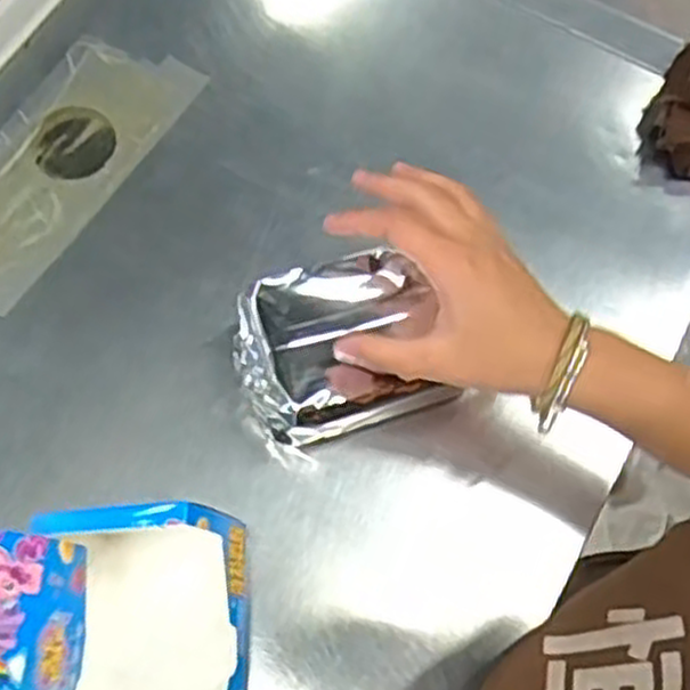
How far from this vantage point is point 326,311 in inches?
19.39

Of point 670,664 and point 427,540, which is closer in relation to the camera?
point 670,664

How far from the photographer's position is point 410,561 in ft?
1.782

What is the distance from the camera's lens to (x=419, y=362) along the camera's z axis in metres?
0.451

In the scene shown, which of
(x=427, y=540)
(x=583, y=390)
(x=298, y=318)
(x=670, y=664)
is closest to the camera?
(x=670, y=664)

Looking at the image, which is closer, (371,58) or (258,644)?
(258,644)

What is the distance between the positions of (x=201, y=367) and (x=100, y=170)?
6.33 inches

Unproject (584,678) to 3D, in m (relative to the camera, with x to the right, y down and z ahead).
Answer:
(0.093, 0.129, 0.342)

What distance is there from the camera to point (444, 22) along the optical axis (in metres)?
0.675

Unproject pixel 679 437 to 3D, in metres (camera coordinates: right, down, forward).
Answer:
(0.162, 0.045, 0.428)

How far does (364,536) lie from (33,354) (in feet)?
0.779

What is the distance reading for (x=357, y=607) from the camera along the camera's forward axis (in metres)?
0.529

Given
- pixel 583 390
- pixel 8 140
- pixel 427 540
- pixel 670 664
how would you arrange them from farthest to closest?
pixel 8 140 → pixel 427 540 → pixel 583 390 → pixel 670 664

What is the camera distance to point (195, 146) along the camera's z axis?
0.624 m

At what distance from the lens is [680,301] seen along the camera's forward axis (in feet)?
2.111

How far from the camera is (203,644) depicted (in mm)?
494

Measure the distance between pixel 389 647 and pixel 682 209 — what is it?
356 mm

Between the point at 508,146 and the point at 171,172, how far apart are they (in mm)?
239

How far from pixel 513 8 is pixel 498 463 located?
34.4cm

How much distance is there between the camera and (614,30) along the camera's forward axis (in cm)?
65.8

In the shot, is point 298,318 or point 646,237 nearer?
point 298,318

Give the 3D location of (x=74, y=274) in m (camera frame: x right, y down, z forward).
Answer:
(-0.176, -0.046, 0.578)

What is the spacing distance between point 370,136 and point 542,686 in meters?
0.397
